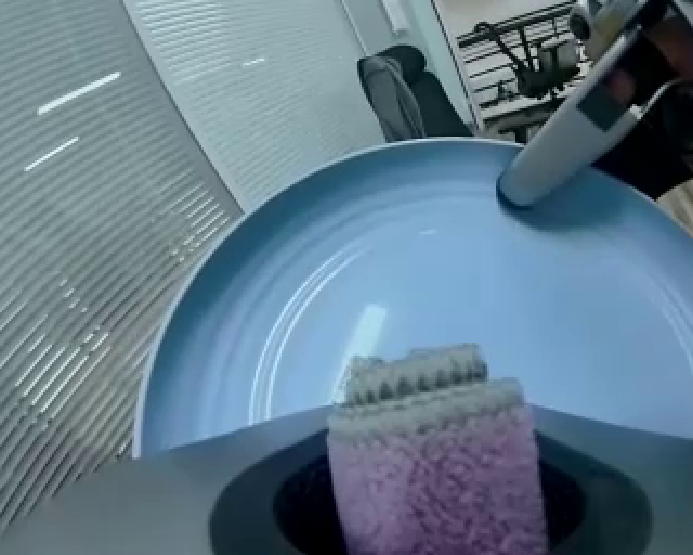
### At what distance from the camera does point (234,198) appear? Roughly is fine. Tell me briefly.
Somewhere near 90 cm.

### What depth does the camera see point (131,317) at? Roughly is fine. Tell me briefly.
I'd say 70 cm.

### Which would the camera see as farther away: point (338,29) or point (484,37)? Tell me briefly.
Looks like point (484,37).

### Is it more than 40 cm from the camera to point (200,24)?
Yes.

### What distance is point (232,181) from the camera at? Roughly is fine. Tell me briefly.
90 cm.

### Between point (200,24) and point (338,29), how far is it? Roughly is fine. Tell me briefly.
78 cm or so.

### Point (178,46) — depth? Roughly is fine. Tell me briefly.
Estimated at 74 cm.

